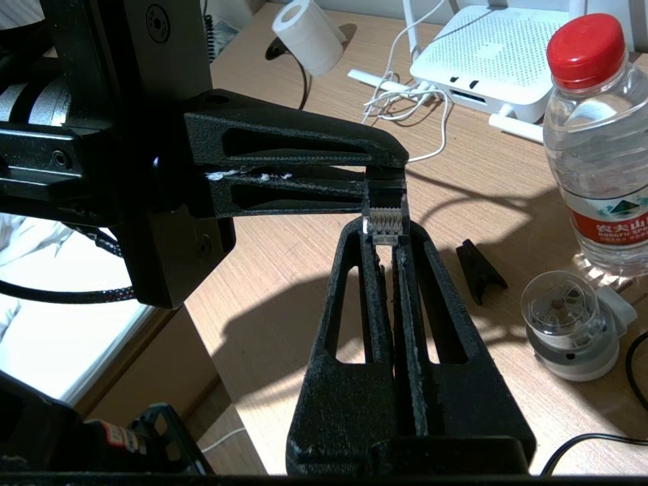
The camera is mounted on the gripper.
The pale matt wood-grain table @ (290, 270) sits 544 millimeters from the camera.
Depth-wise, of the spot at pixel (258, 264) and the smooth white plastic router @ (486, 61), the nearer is the smooth white plastic router @ (486, 61).
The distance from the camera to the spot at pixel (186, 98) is 155 millimeters.
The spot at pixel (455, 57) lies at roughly 516 millimeters from the camera.
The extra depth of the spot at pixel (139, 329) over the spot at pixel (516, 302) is 948 millimeters.
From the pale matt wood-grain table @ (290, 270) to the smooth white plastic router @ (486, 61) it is 333 millimeters.
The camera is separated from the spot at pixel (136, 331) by 1308 millimeters.
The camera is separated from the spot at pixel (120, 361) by 1319 millimeters.
